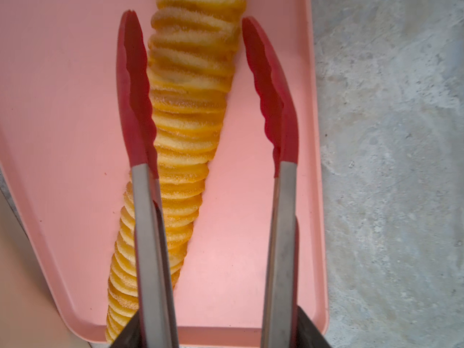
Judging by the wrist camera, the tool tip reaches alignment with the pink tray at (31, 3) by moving up.
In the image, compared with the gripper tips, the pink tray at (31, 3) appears higher.
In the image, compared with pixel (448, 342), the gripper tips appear higher.
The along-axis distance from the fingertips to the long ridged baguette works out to 9.2cm.
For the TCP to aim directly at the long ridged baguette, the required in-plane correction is 1.2cm to the left and 10.7cm up.
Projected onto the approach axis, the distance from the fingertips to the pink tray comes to 15.3cm.
